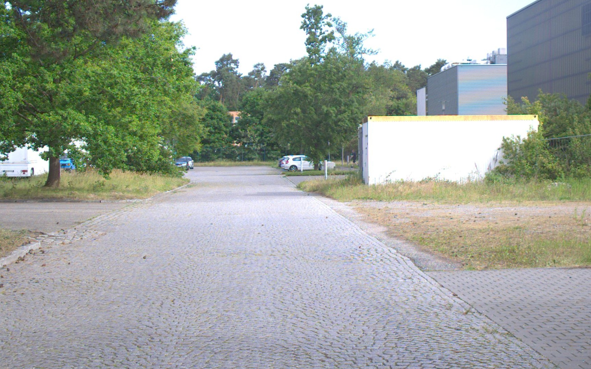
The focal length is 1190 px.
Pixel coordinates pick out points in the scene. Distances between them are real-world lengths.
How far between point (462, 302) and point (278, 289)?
2.10 meters

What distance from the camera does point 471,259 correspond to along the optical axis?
55.5ft

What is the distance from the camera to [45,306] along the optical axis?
12054 mm

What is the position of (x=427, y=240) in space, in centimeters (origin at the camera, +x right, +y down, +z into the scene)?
(228, 96, 2065)

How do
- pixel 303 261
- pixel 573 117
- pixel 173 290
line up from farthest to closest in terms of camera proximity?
pixel 573 117 → pixel 303 261 → pixel 173 290

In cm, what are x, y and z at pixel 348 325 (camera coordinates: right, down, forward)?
(47, 124, 1056)

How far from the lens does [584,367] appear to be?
873 cm

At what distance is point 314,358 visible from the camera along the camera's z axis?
346 inches

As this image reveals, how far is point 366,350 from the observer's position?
365 inches

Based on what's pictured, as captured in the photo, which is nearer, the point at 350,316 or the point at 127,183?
the point at 350,316

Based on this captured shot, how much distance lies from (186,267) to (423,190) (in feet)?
78.4

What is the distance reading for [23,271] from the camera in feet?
53.6

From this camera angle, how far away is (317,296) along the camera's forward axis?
42.0 feet

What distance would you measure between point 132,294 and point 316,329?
3.25 m

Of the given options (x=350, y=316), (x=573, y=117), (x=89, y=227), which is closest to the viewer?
(x=350, y=316)

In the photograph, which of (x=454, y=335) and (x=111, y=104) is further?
(x=111, y=104)

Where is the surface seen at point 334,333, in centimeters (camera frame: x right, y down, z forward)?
(32, 124, 1000)

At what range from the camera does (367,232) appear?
75.9 feet

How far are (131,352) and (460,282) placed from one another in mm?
6008

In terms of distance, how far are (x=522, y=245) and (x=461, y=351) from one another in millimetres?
10521

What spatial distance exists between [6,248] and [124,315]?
24.5 ft

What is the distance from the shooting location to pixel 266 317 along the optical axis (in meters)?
10.9

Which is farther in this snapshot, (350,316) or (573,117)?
(573,117)
